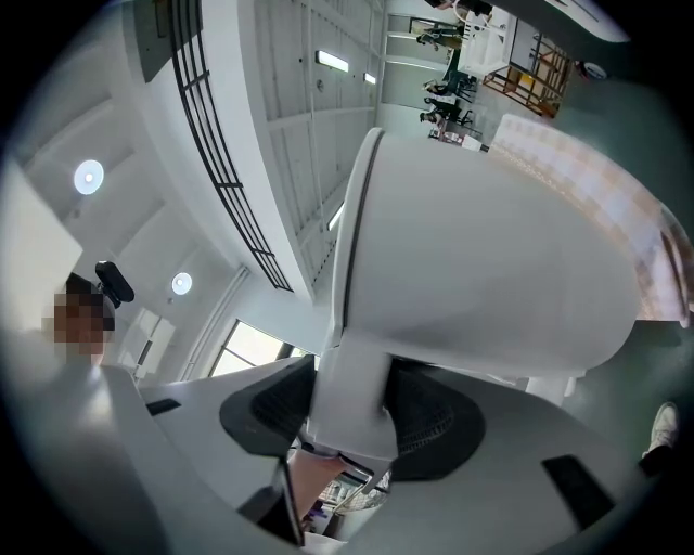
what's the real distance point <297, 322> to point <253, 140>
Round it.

Somewhere around 3.9 m.

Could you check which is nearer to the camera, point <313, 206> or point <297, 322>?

Point <313, 206> is the nearer one.

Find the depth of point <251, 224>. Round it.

2.6 m or so.

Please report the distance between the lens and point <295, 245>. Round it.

The camera is 2.7 m from point <295, 245>.

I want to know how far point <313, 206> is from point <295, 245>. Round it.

Roughly 1.1 m in a straight line.

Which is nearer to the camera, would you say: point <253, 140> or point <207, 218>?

Closer: point <253, 140>

